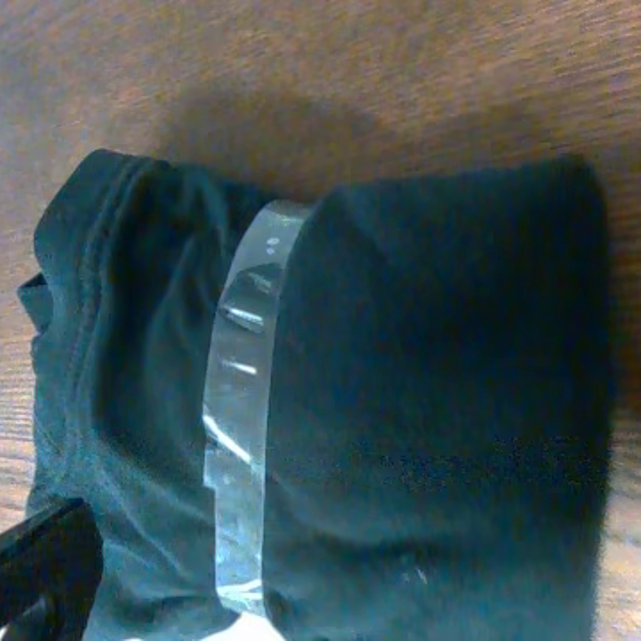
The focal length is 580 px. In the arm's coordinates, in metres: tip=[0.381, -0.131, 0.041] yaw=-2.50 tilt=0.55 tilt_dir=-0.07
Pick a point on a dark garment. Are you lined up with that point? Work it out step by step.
Dark garment: at (440, 399)
Spot straight below the gripper: (407, 497)
Error right in the picture ≈ 0.005 m
Error up in the picture ≈ 0.019 m
Picture right, in the arm's axes = (cos(yaw), sin(yaw)) = (cos(-2.50), sin(-2.50)) = (-0.801, -0.598)
Picture up, in the arm's axes = (-sin(yaw), cos(yaw)) = (0.598, -0.801)
Move = error right × picture right + error up × picture up = 0.005 × (-0.801, -0.598) + 0.019 × (0.598, -0.801) = (0.007, -0.018) m
New position = tip + move = (0.381, -0.131) + (0.007, -0.018) = (0.388, -0.149) m
Distance to move = √(0.007² + (-0.018)²) = 0.019 m
Lined up (within 0.02 m)? 0.019 < 0.02, so yes
